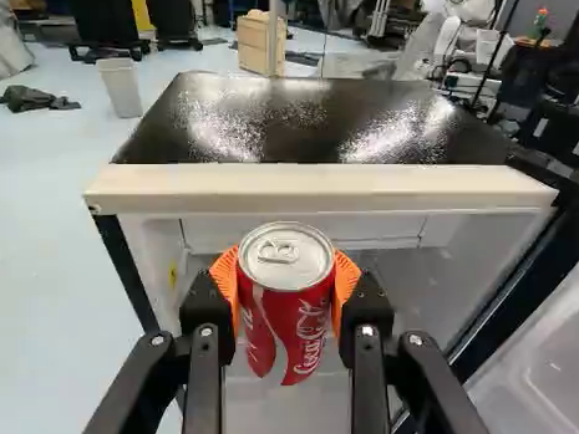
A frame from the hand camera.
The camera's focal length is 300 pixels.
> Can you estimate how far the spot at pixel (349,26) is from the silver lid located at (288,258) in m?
8.52
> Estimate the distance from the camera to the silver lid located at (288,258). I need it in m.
0.19
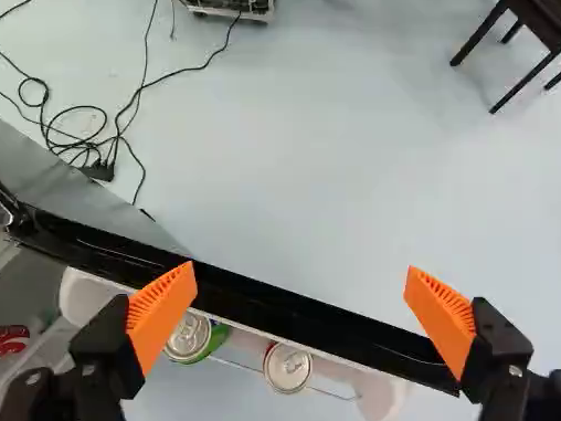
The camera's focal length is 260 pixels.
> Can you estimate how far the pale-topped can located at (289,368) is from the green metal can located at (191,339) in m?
0.11
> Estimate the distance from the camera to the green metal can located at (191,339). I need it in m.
0.28
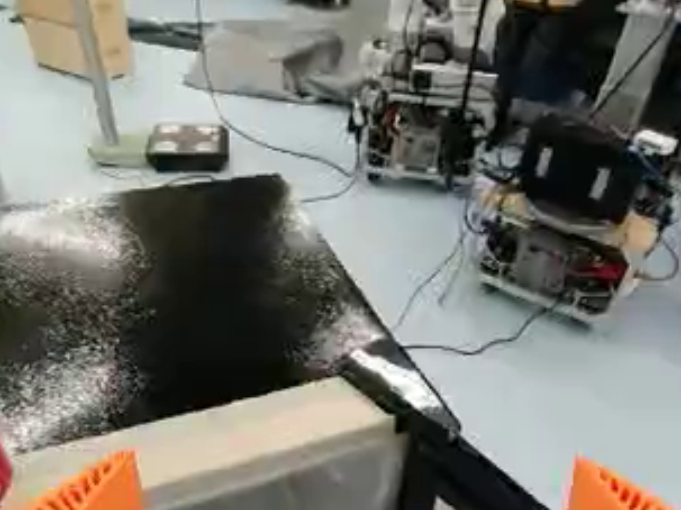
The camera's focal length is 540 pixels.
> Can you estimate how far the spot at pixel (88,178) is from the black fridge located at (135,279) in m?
2.21
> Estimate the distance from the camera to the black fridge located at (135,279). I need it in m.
0.48
